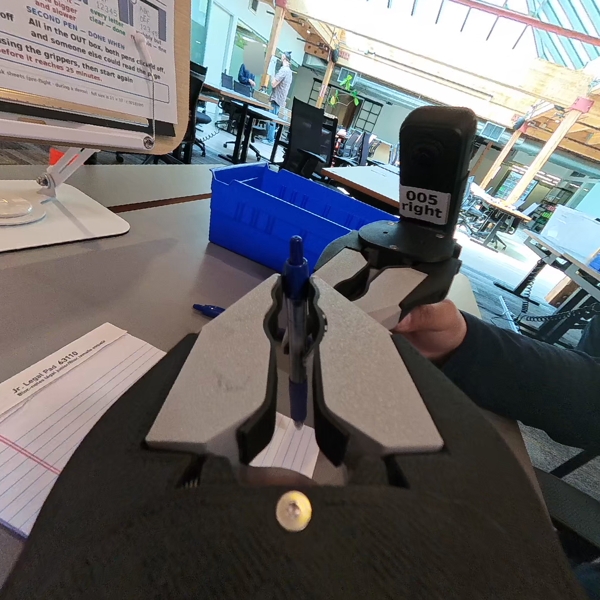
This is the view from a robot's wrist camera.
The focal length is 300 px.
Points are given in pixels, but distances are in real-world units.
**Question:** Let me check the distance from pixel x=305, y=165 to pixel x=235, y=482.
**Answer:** 256.5 cm

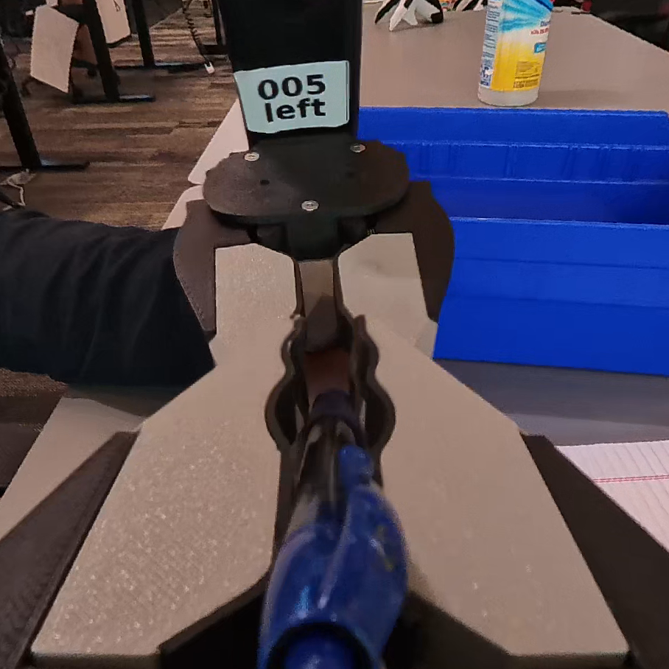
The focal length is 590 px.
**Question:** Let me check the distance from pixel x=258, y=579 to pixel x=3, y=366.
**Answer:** 36.1 cm

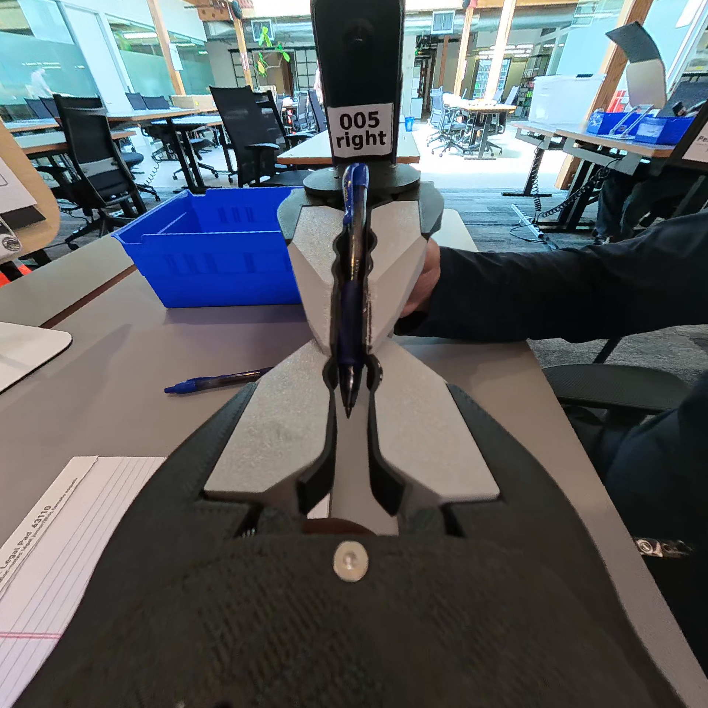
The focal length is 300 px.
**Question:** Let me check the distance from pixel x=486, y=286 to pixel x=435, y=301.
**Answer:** 5.3 cm

